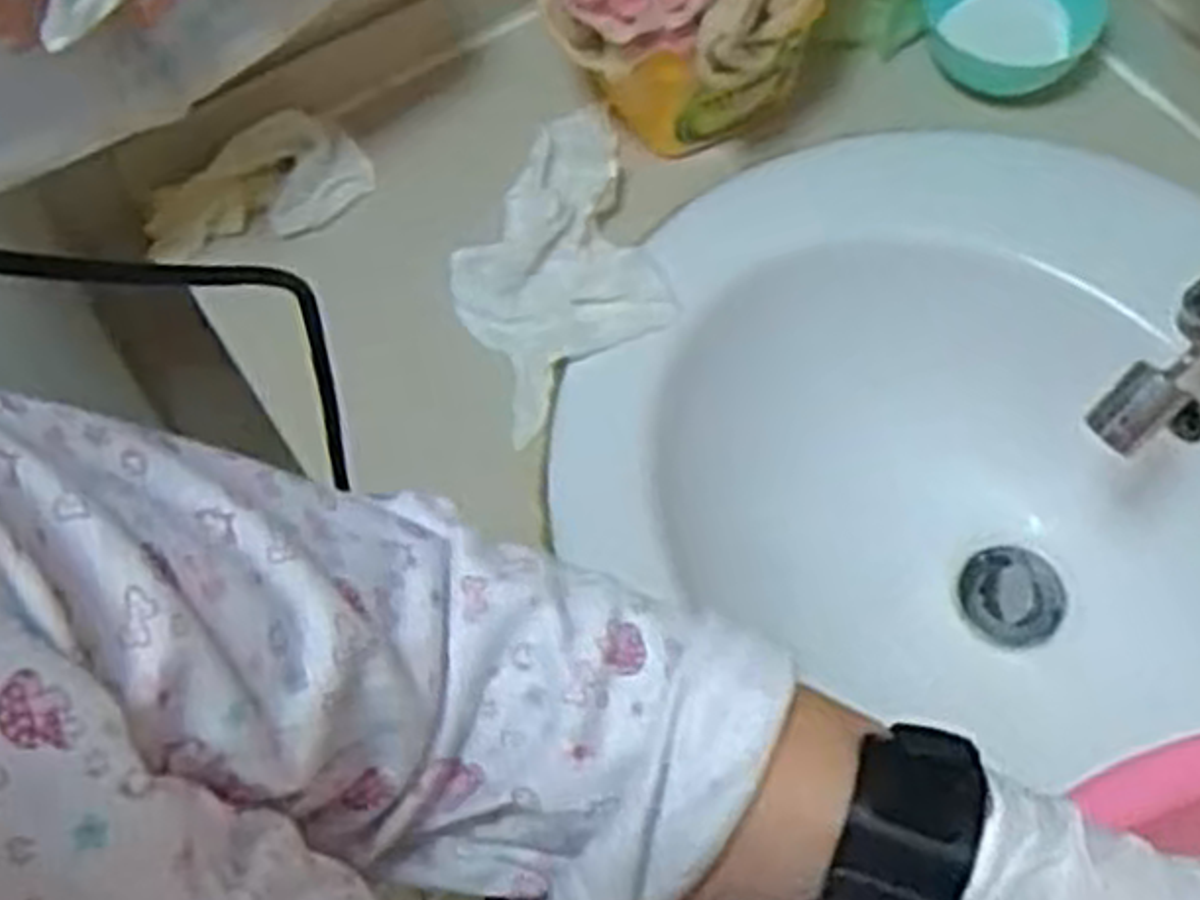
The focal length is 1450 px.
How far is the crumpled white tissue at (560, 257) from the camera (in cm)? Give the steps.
Opposite edges: (594, 107), (517, 449)
True size ≈ 19.4 cm
Apparent size = √((594 − 517)² + (449 − 107)²) = 351 px
Distance = focal length × true size ÷ apparent size = 1450 × 19.4 ÷ 351 = 80.1 cm
